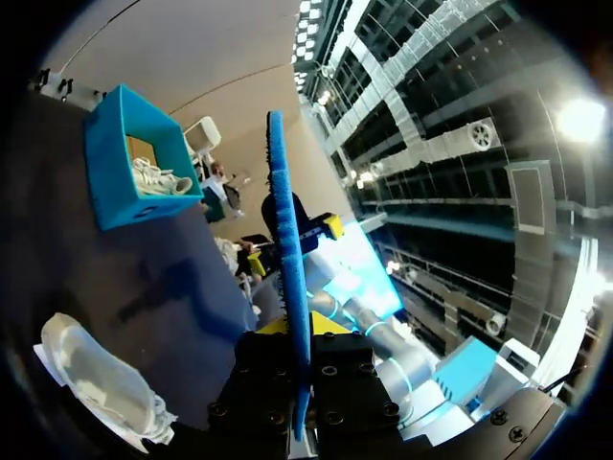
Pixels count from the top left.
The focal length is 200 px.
| closer: the spot at pixel (372, 108) or the spot at pixel (192, 173) | the spot at pixel (192, 173) |
| closer: the spot at pixel (432, 167) or the spot at pixel (408, 314) | the spot at pixel (432, 167) |
| closer: the spot at pixel (380, 82) or the spot at pixel (438, 218) | the spot at pixel (380, 82) |
